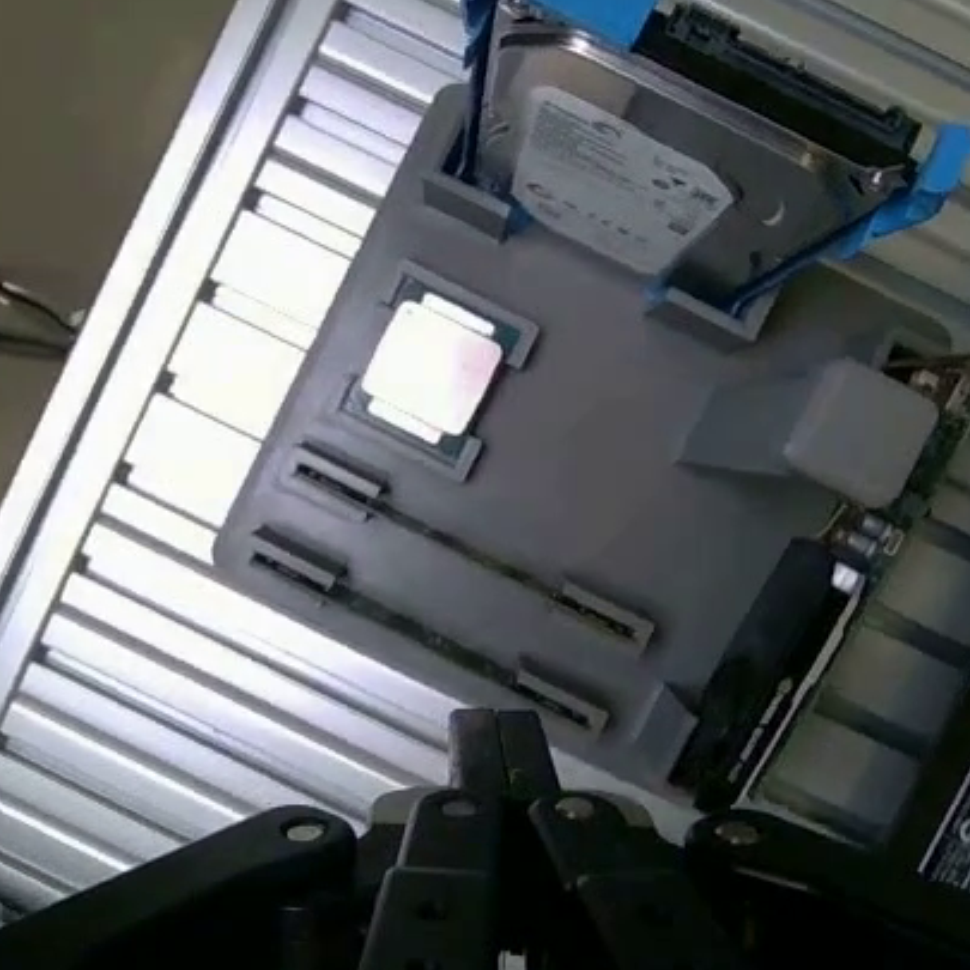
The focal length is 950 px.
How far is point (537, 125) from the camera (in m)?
0.261
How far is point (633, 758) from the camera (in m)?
0.353
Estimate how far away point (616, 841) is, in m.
0.103
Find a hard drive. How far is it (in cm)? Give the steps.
Position in the image: (688, 154)
Endpoints: (492, 49), (841, 229)
Apparent size = √((841 - 492)² + (229 - 49)²) = 393 px
Actual size ≈ 9.7 cm
Depth = focal length · actual size / apparent size = 950 · 9.7 / 393 = 23.4 cm
